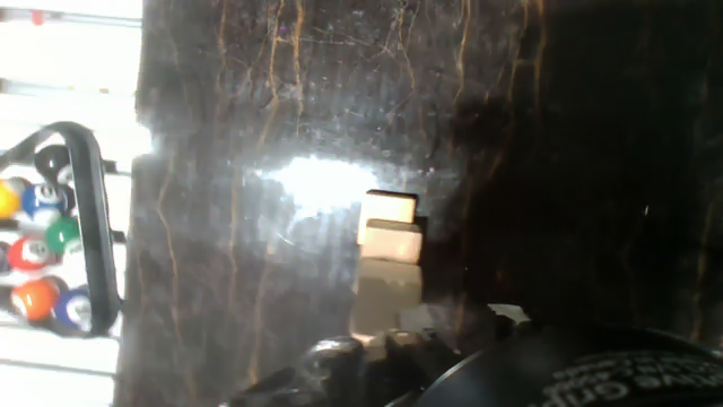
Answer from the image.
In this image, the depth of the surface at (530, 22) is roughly 325mm.
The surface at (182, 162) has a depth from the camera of 340mm.
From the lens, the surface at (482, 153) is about 332mm away.
